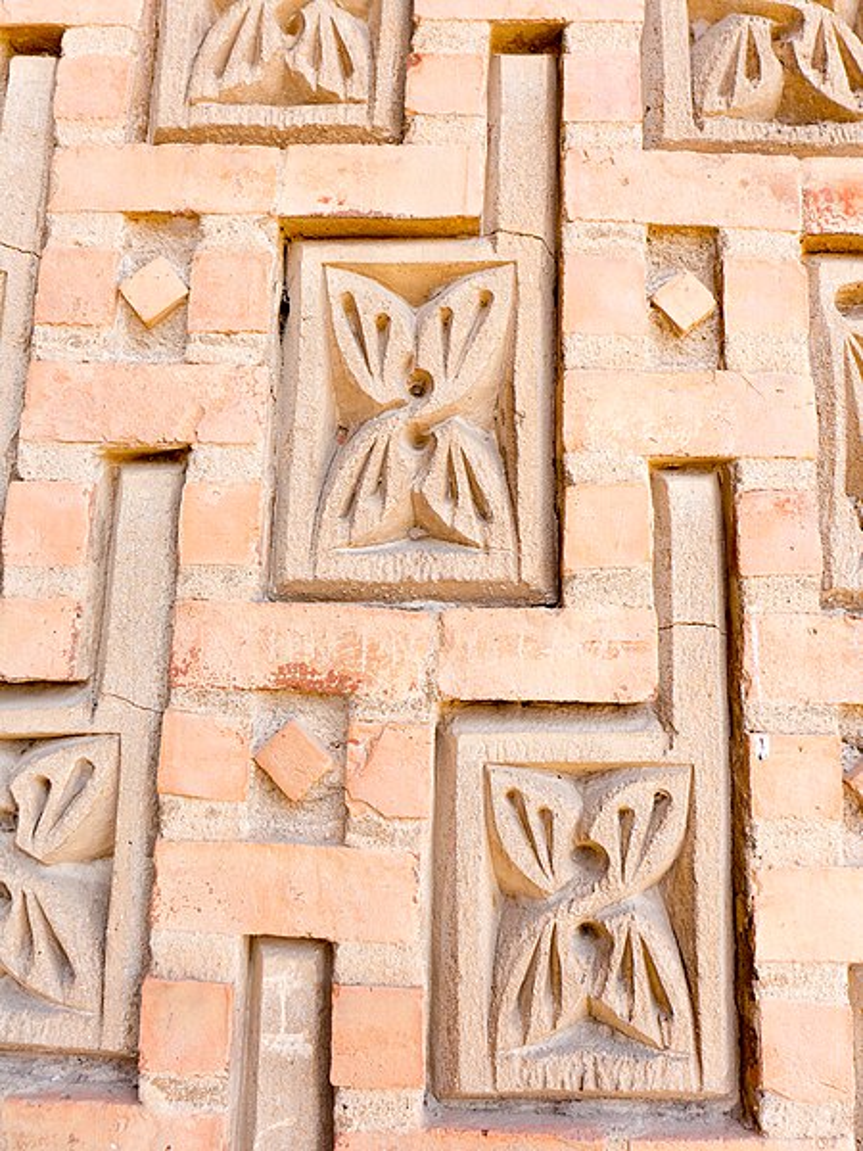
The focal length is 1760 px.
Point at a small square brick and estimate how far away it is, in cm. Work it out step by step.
Position in the image: (154, 292)
Endpoints: (140, 321), (169, 263)
Size in the image = sqrt((169 - 140)^2 + (321 - 263)^2) = 65 px
Real size ≈ 5.7 cm
Depth = focal length * real size / size in the image = 1760 * 5.7 / 65 = 154.3 cm
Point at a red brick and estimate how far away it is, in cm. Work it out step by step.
Position in the image: (286, 891)
Endpoints: (156, 883), (417, 898)
Size in the image = sqrt((417 - 156)^2 + (898 - 883)^2) = 261 px
Real size ≈ 21.1 cm
Depth = focal length * real size / size in the image = 1760 * 21.1 / 261 = 142.3 cm
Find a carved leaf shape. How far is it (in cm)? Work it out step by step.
Position in the image: (466, 344)
Endpoints: (442, 421), (486, 269)
Size in the image = sqrt((486 - 442)^2 + (421 - 269)^2) = 158 px
Real size ≈ 13.8 cm
Depth = focal length * real size / size in the image = 1760 * 13.8 / 158 = 153.7 cm
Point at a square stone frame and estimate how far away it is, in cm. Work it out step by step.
Position in the image: (478, 892)
Endpoints: (524, 716), (620, 1100)
Size in the image = sqrt((620 - 524)^2 + (1100 - 716)^2) = 396 px
Real size ≈ 32.2 cm
Depth = focal length * real size / size in the image = 1760 * 32.2 / 396 = 143.1 cm
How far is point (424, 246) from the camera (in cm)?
156.3
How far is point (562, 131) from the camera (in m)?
1.572
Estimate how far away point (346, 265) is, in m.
1.565
